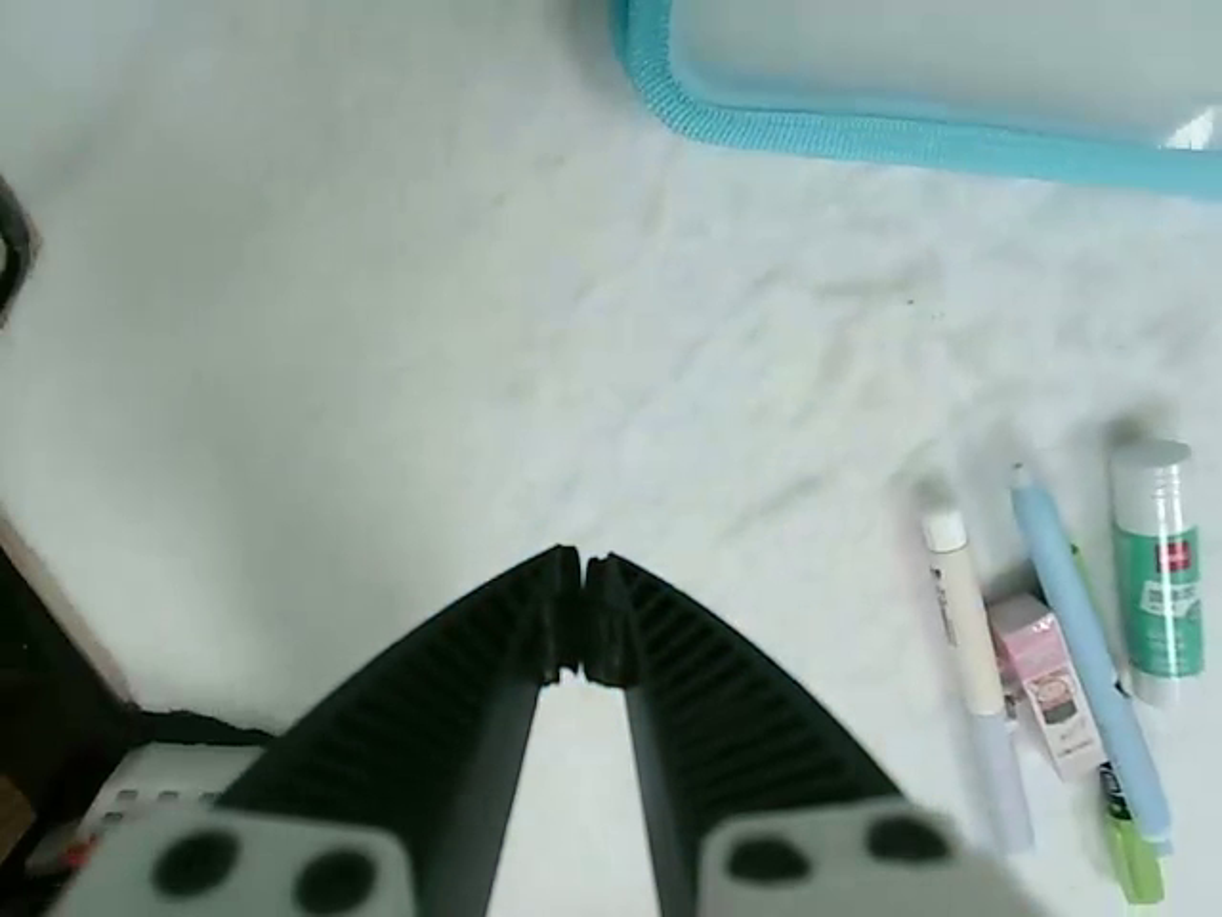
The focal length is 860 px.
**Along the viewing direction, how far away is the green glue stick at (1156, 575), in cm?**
Maybe 24.5 centimeters.

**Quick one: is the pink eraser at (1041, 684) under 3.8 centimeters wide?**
yes

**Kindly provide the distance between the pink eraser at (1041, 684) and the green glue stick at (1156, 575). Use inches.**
Around 1.8 inches, point to point.

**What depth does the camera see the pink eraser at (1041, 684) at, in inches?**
Approximately 10.0 inches.

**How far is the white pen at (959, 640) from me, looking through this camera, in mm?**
251 millimeters, roughly.

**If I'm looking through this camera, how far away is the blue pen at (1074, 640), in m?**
The camera is 0.253 meters from the blue pen at (1074, 640).

